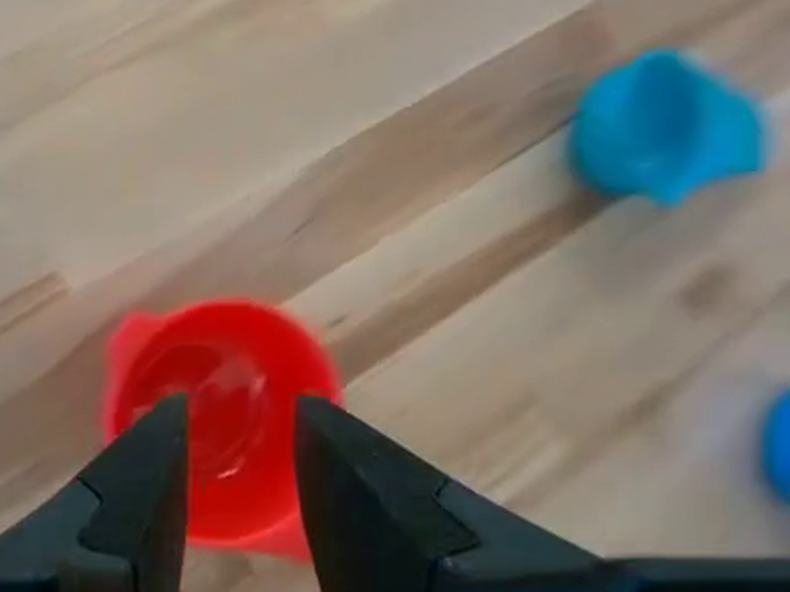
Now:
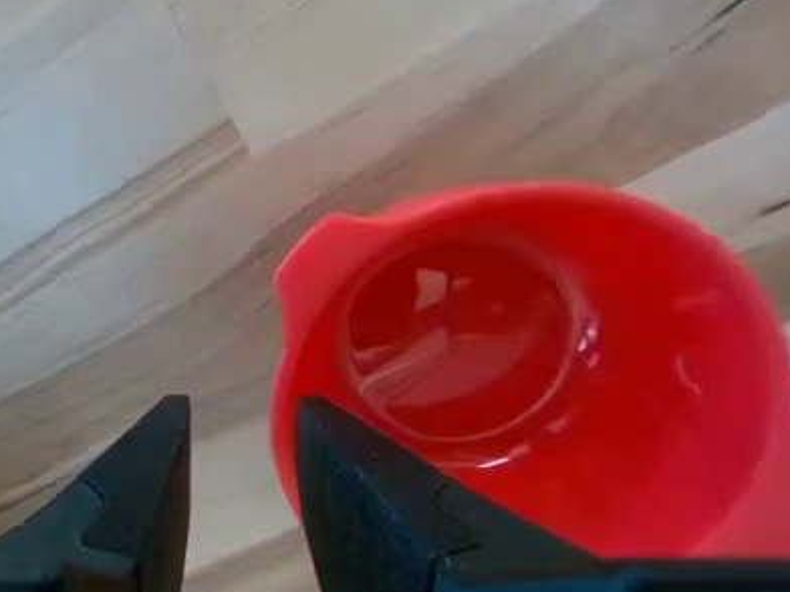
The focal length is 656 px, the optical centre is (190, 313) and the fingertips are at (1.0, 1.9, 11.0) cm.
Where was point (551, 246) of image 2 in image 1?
[241, 343]
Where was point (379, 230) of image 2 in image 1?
[159, 323]
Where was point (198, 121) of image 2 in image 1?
[31, 274]
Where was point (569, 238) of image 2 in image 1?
[250, 336]
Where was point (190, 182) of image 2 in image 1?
[23, 314]
